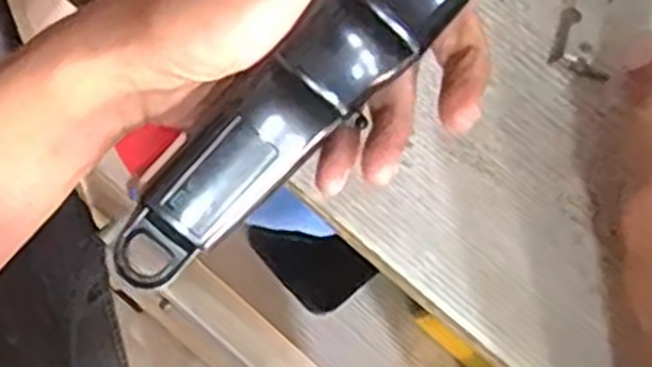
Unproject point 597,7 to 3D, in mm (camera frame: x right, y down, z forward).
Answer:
(103, -68, 368)

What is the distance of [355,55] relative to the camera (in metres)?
0.312

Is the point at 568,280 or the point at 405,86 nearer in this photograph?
the point at 405,86

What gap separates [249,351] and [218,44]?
63.7 cm

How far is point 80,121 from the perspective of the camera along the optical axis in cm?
30.9

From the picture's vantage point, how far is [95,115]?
309mm

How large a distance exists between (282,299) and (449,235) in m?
0.266

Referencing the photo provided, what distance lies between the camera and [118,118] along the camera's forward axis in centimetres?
31.5

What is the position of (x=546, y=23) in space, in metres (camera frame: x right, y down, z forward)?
(0.086, -0.063, 0.372)

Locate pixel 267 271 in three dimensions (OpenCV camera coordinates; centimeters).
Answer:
(-3.9, 6.0, 59.1)

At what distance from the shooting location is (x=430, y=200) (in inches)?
13.56

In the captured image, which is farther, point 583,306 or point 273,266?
point 273,266

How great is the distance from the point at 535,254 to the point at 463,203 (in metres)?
0.032

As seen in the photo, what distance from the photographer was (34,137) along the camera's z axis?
30.9 centimetres

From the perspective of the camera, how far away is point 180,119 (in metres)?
0.320

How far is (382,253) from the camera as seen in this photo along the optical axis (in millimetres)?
339

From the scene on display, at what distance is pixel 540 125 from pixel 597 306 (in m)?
0.072

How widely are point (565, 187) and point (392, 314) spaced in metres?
0.270

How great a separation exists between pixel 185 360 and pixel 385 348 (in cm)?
61.5

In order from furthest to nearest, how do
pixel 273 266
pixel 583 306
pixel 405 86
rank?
pixel 273 266 → pixel 583 306 → pixel 405 86

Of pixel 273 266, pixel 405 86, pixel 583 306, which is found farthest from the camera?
pixel 273 266

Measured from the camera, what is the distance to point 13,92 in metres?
0.298
